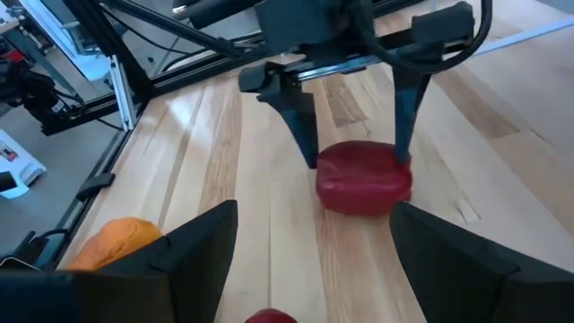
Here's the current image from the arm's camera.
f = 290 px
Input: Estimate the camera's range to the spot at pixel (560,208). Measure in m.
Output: 0.212
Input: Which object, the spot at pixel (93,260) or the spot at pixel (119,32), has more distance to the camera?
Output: spot at pixel (119,32)
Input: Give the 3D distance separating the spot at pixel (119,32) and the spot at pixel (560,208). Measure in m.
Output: 0.683
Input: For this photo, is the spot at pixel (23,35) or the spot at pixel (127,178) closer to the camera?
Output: spot at pixel (127,178)
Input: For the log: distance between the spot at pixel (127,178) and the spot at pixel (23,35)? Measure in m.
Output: 3.991
